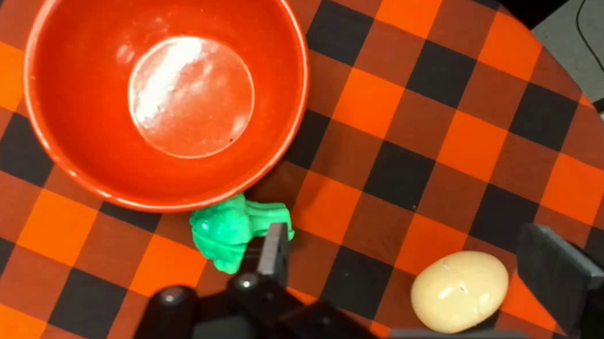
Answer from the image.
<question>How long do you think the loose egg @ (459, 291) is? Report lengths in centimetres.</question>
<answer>Approximately 6 cm.</answer>
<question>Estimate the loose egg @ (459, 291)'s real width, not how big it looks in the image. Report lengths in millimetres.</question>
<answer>Approximately 44 mm.</answer>
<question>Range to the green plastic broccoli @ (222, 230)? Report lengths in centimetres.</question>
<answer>Approximately 24 cm.</answer>
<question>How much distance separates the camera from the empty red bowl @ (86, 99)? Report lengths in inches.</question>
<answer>Approximately 11 in.</answer>
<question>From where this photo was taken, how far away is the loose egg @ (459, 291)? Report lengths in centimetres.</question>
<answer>Approximately 25 cm.</answer>
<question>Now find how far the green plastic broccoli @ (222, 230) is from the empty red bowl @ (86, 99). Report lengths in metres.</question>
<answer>Approximately 0.13 m.</answer>
